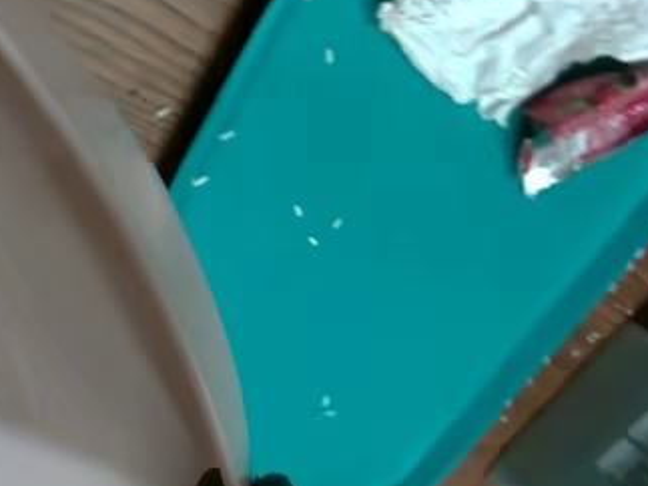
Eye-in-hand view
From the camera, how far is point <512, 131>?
327 millimeters
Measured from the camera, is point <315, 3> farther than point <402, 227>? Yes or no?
no
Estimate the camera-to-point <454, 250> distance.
359 millimeters
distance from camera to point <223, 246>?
284 millimeters
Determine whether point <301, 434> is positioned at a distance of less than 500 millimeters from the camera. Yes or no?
yes
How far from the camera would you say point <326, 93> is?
265 millimeters
